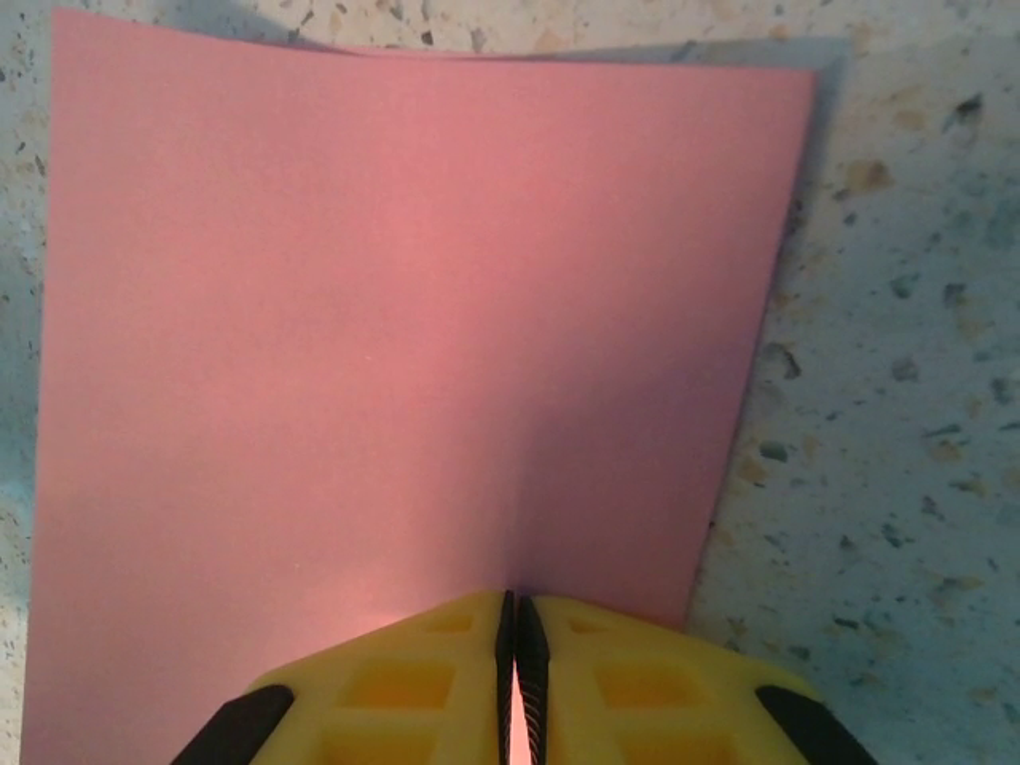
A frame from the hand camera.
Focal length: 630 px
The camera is 2.8 inches above the work surface.
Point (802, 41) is 0.0 inches above the work surface.
